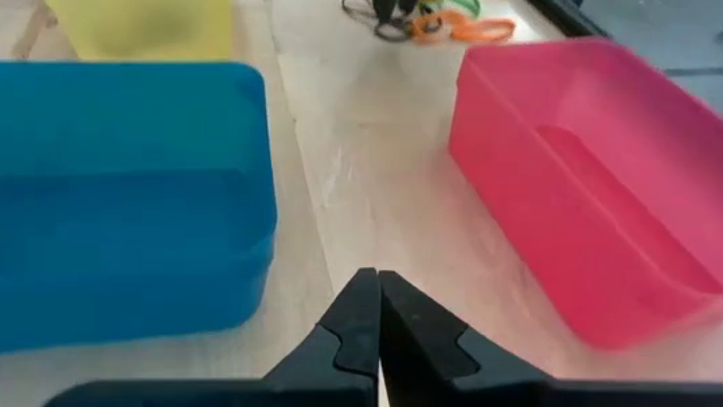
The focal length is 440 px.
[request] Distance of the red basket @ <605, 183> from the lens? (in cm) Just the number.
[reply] 31.2
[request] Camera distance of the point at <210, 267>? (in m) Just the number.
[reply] 0.152
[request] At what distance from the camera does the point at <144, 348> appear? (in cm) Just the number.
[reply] 18.7
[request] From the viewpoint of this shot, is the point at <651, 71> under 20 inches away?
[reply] yes
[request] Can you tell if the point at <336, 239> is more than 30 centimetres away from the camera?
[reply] no
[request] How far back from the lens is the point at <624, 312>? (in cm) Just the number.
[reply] 19.4
